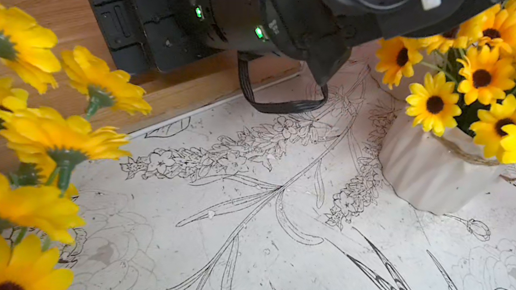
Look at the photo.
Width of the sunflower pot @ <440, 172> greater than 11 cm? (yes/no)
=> no
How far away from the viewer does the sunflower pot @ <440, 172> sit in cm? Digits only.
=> 28.1
